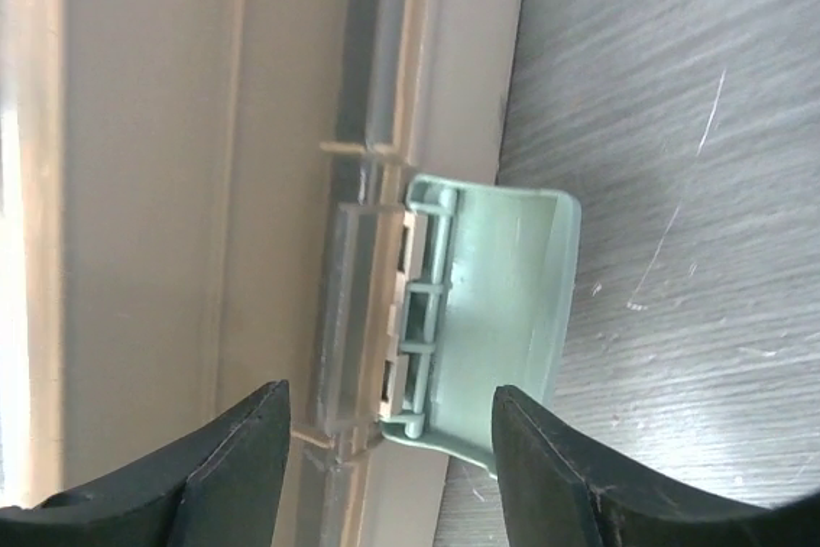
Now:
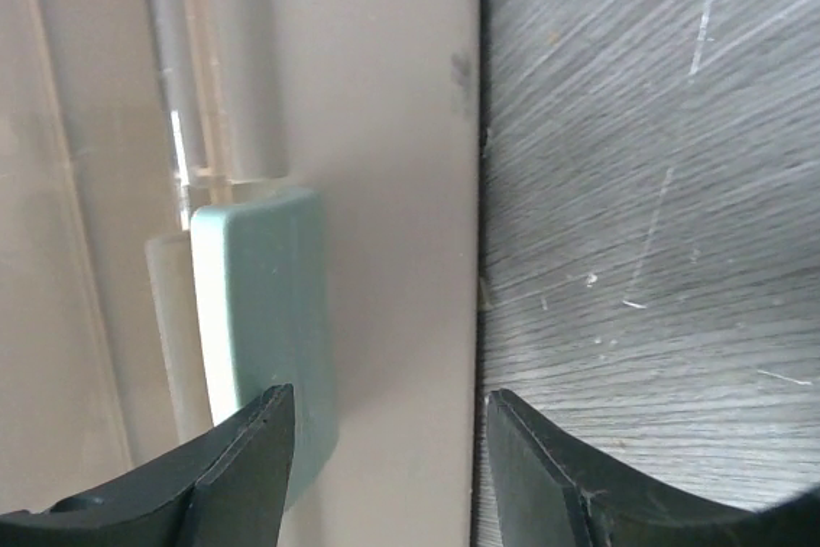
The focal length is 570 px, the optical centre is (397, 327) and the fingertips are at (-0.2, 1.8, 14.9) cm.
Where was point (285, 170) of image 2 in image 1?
[424, 161]
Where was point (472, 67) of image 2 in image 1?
[504, 109]
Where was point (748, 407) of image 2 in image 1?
[728, 375]
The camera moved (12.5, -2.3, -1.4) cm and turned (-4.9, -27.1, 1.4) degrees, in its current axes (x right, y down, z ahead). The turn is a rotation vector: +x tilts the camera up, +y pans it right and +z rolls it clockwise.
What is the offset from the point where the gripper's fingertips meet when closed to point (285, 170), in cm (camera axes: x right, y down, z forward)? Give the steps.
Same point in image 1: (424, 161)
Lens distortion: small
Without the rotation = (424, 161) rotated by (4.9, 27.1, -1.4) degrees = (724, 71)
Parallax in x = 724 - 285 = 439 px
Pixels from centre = 724 - 397 = 327 px
Depth = (focal length · move right - pixels from centre · move ahead) / parallax = (570 · 12.5 - 327 · (-1.4)) / 439 = (7125 - (-457.8)) / 439 = 7582.8 / 439 = 17.3 cm
Right of the camera = (x - centre x) · depth / focal length = (285 - 397) · 17.3 / 570 = -3.4 cm
Down from the camera = (y - centre y) · depth / focal length = (170 - 327) · 17.3 / 570 = -4.8 cm
From the fingertips = (right, down, depth) - fingertips = (-3.4, -4.8, 17.3) - (-0.2, 1.8, 14.9) = (-3.2, -6.6, 2.4) cm
Between the fingers? no
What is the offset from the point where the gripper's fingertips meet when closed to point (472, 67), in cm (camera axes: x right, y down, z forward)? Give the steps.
Same point in image 1: (504, 109)
Lens distortion: small
Without the rotation = (504, 109) rotated by (4.9, 27.1, -1.4) degrees = (843, -20)
Parallax in x = 843 - 472 = 371 px
Pixels from centre = 843 - 397 = 446 px
Depth = (focal length · move right - pixels from centre · move ahead) / parallax = (570 · 12.5 - 446 · (-1.4)) / 371 = (7125 - (-624.4)) / 371 = 7749.4 / 371 = 20.9 cm
Right of the camera = (x - centre x) · depth / focal length = (472 - 397) · 20.9 / 570 = 2.8 cm
Down from the camera = (y - centre y) · depth / focal length = (67 - 327) · 20.9 / 570 = -9.5 cm
From the fingertips = (right, down, depth) - fingertips = (2.8, -9.5, 20.9) - (-0.2, 1.8, 14.9) = (3.0, -11.3, 6.0) cm
Between the fingers? no
